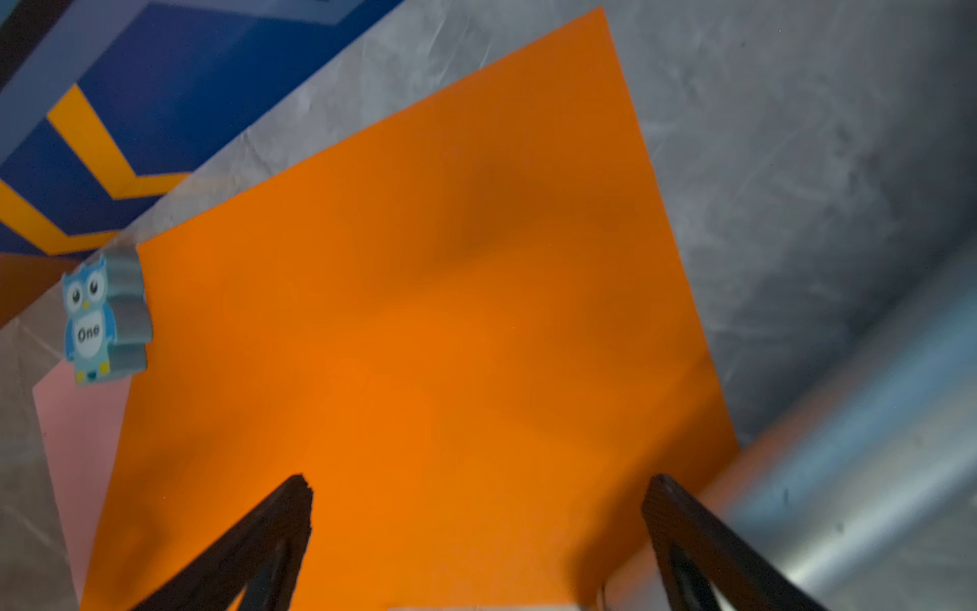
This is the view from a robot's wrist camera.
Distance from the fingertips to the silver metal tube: 4 inches.
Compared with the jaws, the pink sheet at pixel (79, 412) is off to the left.
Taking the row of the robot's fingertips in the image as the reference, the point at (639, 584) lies below it.
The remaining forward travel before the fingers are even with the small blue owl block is 4 inches.
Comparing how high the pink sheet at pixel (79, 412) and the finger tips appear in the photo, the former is higher.
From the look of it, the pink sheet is 10 inches from the camera.
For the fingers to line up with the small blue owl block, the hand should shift 9 inches left.
